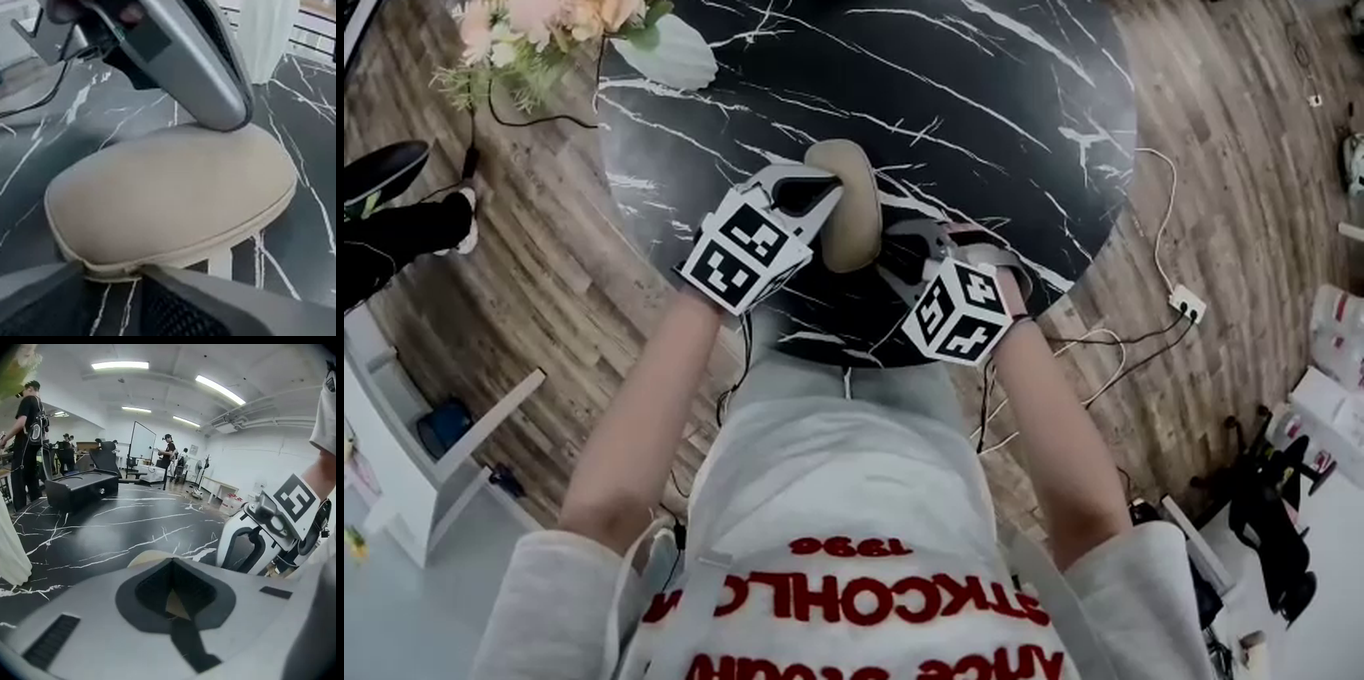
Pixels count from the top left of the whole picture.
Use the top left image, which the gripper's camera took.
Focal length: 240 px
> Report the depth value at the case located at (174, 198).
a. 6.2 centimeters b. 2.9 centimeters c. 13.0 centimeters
c
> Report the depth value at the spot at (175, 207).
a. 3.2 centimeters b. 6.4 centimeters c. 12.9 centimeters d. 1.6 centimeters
c
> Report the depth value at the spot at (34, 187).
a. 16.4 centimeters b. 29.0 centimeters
a
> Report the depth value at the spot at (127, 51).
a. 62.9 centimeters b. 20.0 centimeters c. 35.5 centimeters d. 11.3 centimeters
d
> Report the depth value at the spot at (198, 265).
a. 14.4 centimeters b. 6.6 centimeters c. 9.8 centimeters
a
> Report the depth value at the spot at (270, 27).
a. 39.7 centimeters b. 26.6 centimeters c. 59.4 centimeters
b
